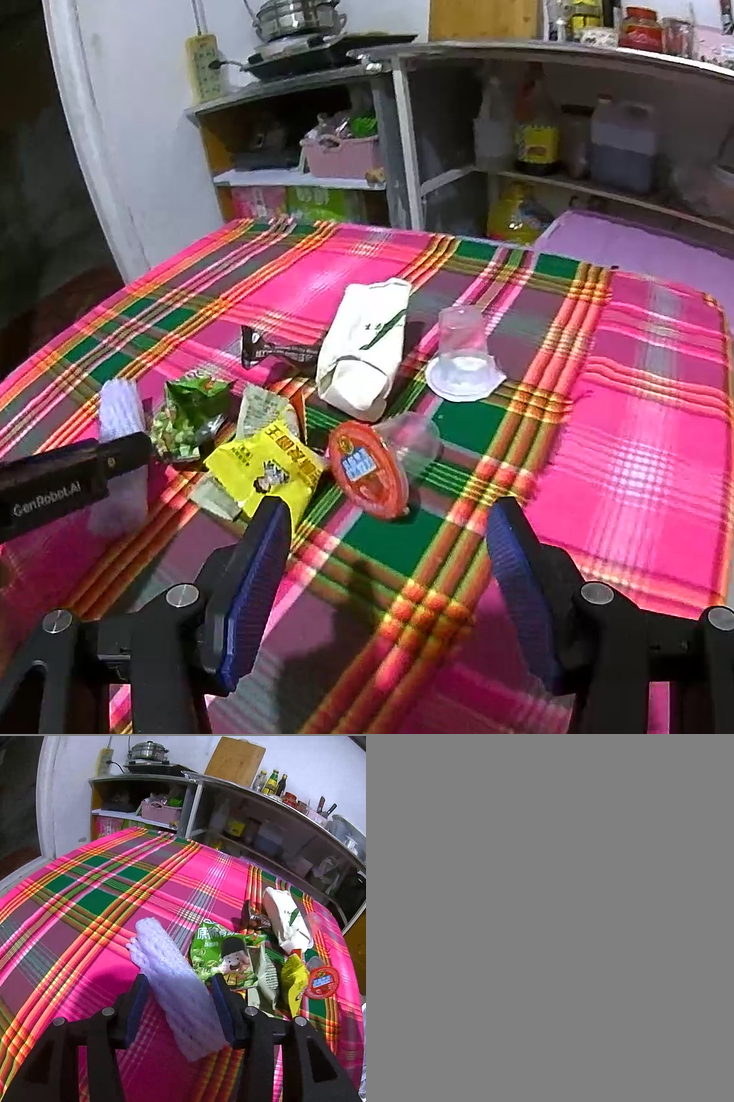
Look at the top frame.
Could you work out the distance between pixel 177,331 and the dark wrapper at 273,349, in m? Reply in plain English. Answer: Roughly 0.150 meters in a straight line.
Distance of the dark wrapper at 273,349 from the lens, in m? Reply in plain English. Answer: I'd estimate 0.265 meters.
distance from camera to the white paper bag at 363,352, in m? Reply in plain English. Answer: 0.241 meters, roughly.
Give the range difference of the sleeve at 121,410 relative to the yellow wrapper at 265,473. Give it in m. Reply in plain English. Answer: Roughly 0.052 meters farther from the camera.
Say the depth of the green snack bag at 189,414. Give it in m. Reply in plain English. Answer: 0.227 meters from the camera.
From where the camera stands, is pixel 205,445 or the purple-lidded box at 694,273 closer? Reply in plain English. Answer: pixel 205,445
